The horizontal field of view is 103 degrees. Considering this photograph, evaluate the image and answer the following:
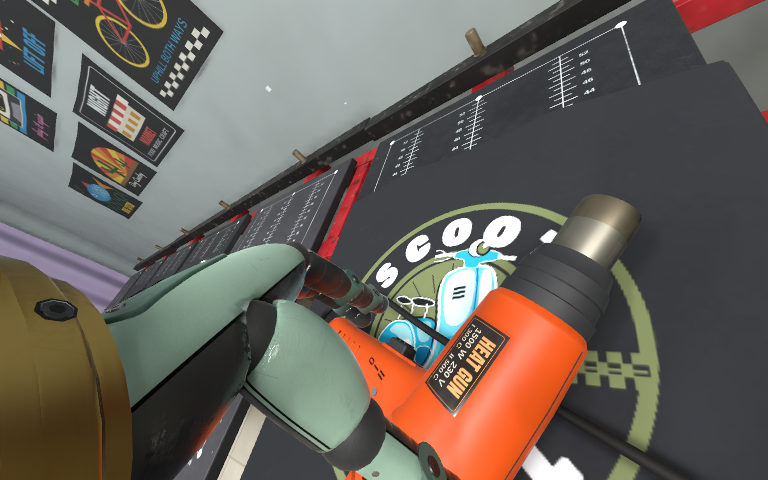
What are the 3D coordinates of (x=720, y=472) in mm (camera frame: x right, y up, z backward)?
(153, -105, -140)

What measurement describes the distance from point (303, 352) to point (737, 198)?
0.898 ft

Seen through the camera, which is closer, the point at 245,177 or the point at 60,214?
the point at 245,177

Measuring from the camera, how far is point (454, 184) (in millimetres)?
388

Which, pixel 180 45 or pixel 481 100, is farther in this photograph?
pixel 180 45

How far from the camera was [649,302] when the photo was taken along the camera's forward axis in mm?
192

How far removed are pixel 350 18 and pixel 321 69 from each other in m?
0.133

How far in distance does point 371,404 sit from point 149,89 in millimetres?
1127

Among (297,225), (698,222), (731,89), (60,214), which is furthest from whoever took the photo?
(60,214)

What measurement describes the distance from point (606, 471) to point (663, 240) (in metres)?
0.147

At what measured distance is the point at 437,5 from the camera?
1.747 ft

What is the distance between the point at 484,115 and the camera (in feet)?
1.424

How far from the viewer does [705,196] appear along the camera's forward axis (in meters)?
0.205

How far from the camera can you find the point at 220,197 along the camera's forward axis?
4.183ft

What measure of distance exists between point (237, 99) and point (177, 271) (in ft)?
2.693

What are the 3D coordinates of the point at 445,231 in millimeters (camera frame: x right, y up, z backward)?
(70, 10, -349)

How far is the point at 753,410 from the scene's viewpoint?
14.4 cm

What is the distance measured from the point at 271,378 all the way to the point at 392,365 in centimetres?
17.5

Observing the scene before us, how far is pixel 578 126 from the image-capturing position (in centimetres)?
31.0

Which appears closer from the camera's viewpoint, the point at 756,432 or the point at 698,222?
the point at 756,432

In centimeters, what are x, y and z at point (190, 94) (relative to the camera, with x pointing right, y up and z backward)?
(-53.4, 40.1, -85.0)

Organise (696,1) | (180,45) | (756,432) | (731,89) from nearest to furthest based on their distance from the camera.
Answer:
(756,432), (731,89), (696,1), (180,45)

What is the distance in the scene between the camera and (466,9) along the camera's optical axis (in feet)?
1.727
